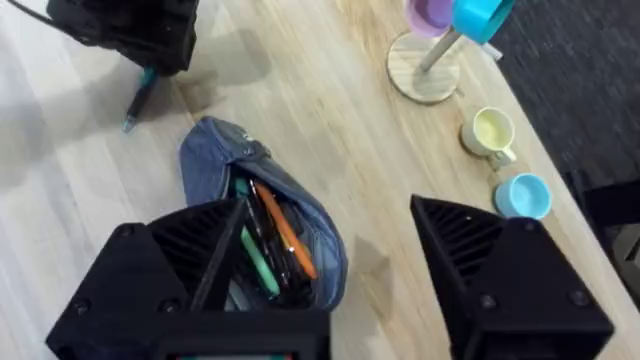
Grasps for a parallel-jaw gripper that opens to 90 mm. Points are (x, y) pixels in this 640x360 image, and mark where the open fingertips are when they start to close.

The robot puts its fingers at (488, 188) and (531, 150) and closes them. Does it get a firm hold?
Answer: No

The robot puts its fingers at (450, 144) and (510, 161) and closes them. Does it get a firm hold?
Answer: Yes

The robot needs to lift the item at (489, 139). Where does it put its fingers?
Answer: [[473, 107], [483, 172]]

